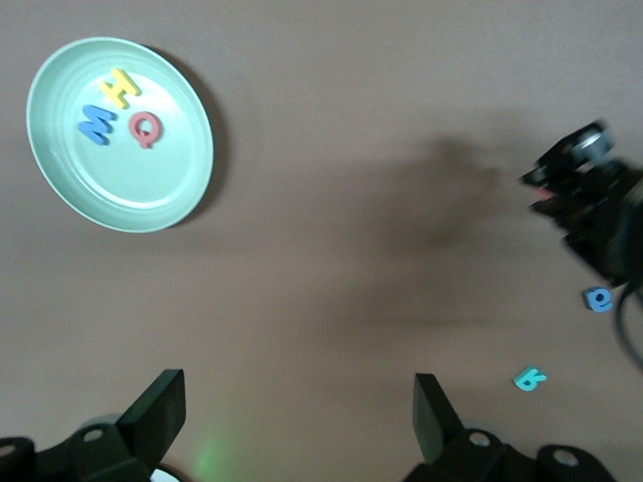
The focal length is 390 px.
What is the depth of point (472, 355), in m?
0.51
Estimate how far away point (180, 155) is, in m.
0.43
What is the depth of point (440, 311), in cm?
49.2
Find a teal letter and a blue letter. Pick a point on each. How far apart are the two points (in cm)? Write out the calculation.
Teal letter: pixel (529, 380), depth ≈ 51.4 cm
Blue letter: pixel (599, 298), depth ≈ 47.3 cm
Gap in the image plane ≈ 13.0 cm
Depth gap = 51.4 − 47.3 = 4.1 cm
Total distance = √(gap in the image plane² + depth gap²) = √(13.0² + 4.1²) = 13.6 cm
